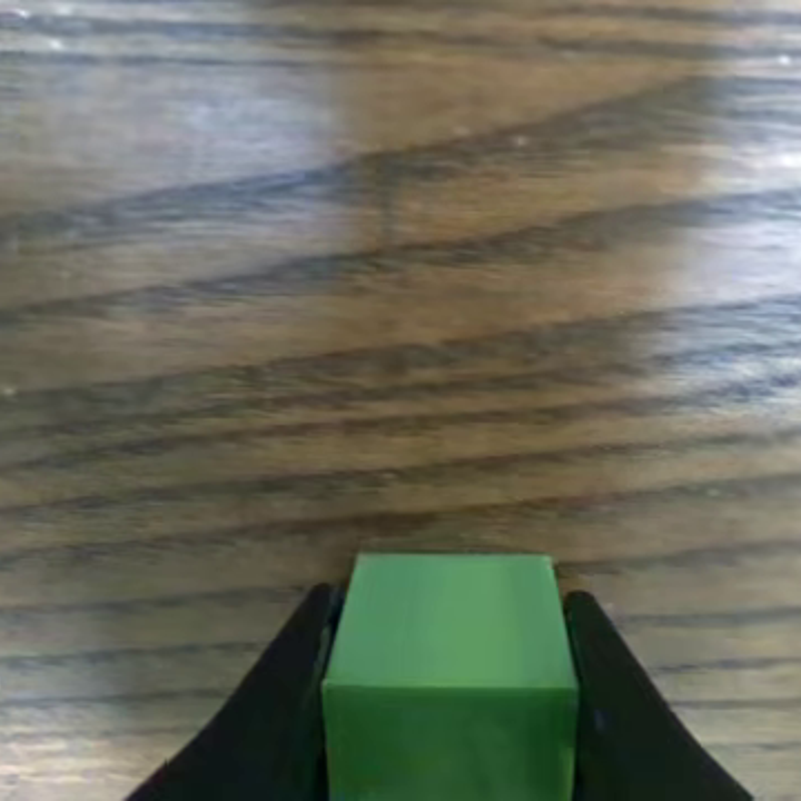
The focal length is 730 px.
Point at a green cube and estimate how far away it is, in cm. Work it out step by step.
Location: (448, 686)
Edge pixels: (325, 677), (575, 677)
Size in the image = 575 - 325 = 250 px
Physical size ~ 2.5 cm
Distance = focal length * physical size / size in the image = 730 * 2.5 / 250 = 7.3 cm
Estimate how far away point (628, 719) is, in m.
0.066
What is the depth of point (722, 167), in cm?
8.3
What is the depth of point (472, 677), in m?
0.074
